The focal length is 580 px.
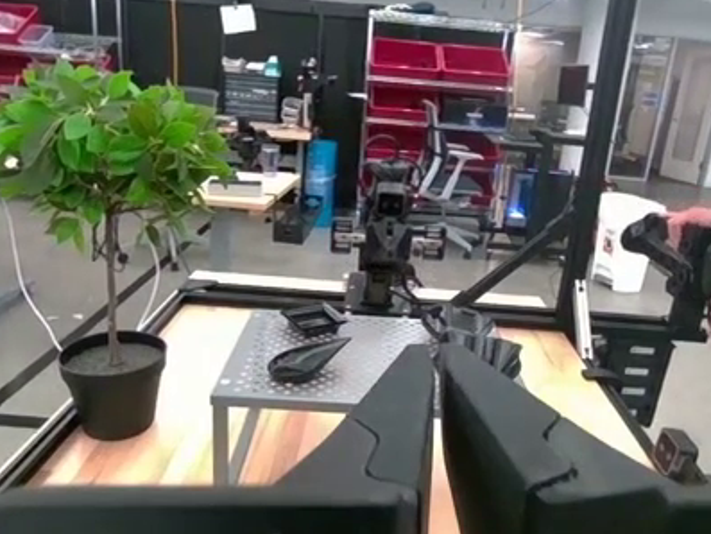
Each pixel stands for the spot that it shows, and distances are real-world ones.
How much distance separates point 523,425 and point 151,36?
5.22 metres

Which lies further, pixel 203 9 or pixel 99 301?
pixel 203 9

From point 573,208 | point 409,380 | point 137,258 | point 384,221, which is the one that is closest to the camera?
point 409,380

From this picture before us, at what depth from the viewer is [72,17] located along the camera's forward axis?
448.6cm

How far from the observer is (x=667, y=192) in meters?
4.91

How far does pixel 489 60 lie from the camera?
15.181 ft

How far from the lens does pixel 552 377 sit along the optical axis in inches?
36.61

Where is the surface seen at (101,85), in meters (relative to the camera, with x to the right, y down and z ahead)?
(-0.238, -0.171, 0.559)

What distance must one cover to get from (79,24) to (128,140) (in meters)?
4.73

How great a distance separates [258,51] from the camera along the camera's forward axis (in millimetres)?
4750

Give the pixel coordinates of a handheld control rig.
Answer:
(704, 260)

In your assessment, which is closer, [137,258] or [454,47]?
[137,258]

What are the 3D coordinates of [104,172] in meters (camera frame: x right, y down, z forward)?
(-0.228, -0.085, 0.541)

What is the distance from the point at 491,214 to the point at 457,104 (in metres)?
0.94

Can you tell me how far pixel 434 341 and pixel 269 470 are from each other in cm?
24.4

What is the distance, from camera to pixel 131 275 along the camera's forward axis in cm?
350.8

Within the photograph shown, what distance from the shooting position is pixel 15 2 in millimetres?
4361

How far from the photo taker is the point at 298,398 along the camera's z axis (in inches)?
22.11
